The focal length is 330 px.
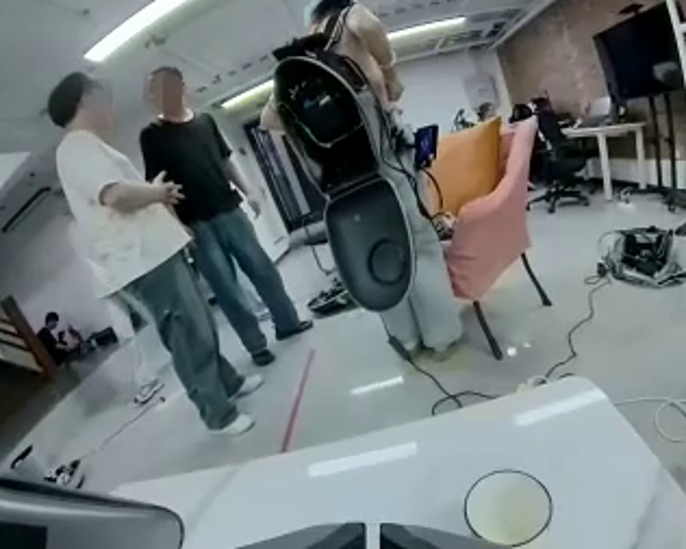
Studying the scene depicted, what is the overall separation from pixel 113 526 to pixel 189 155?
1.787 m

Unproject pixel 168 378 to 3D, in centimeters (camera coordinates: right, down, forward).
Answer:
(-140.0, 75.9, 236.0)

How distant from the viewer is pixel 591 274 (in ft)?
5.006

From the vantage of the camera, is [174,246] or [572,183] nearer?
[174,246]

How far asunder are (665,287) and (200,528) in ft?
6.424

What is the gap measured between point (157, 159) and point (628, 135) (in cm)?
416.9

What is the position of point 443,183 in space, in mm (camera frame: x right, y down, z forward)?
(437, -417, 1442)

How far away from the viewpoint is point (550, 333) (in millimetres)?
1191

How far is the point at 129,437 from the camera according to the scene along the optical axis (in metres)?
1.697

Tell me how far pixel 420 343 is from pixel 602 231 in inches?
73.20

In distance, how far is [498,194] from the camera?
1.140m

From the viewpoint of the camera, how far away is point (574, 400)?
14.86 inches

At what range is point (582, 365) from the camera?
93.8 cm

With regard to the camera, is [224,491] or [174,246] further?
[174,246]

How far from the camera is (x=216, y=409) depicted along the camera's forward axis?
1.336m

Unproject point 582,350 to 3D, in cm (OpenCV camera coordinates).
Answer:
(88.7, 24.0, 100.9)

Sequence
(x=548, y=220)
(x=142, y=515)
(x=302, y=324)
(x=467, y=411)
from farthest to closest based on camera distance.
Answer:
(x=548, y=220) → (x=302, y=324) → (x=467, y=411) → (x=142, y=515)

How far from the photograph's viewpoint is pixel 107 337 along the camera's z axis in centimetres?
417.1

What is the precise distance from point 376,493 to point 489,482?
0.191 m

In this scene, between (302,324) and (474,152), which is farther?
(302,324)

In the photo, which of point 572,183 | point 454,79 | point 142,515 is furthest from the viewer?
point 454,79

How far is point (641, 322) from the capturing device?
3.346ft

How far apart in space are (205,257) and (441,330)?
1288 millimetres
